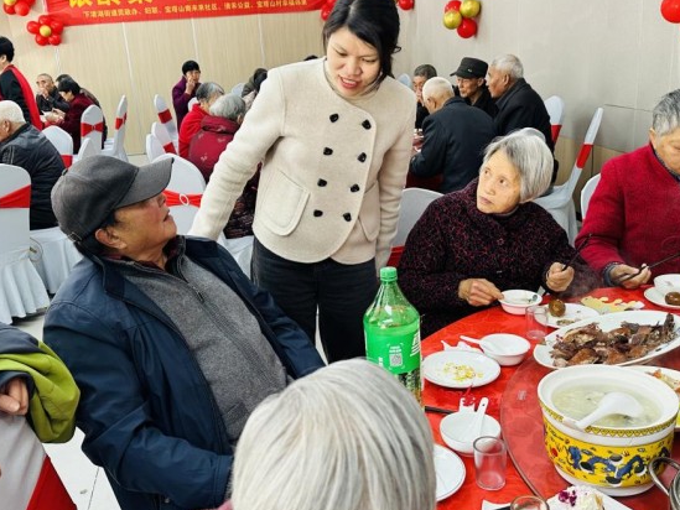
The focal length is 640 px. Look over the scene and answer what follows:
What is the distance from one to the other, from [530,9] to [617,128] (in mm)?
1609

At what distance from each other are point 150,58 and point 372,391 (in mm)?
9835

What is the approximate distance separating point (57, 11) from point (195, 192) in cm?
741

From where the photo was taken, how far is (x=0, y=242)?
140 inches

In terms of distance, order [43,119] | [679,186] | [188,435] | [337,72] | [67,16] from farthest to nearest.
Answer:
[67,16], [43,119], [679,186], [337,72], [188,435]

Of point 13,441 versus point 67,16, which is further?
point 67,16

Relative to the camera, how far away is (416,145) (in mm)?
4723

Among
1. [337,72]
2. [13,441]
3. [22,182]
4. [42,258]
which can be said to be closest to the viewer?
[13,441]

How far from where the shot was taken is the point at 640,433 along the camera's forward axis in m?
0.99

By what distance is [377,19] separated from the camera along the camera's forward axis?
1.72 m

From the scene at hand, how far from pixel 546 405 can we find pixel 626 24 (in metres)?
3.84

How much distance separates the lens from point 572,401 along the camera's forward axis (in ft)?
3.73

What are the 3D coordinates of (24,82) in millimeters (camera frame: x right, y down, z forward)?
(-2769, -1515, 5638)

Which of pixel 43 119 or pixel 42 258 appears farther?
pixel 43 119

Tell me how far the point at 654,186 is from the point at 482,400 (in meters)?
1.25

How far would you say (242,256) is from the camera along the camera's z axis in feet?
11.8

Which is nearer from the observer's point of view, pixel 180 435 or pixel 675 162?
pixel 180 435

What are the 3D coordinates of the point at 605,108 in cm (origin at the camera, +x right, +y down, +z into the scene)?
(186, -103, 454)

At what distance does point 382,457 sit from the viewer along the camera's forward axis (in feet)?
2.05

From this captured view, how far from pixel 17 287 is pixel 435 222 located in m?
2.90

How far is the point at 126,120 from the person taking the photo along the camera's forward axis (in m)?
9.71

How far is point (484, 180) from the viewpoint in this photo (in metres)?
2.01

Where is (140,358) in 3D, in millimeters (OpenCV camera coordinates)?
(-412, 214, 1328)
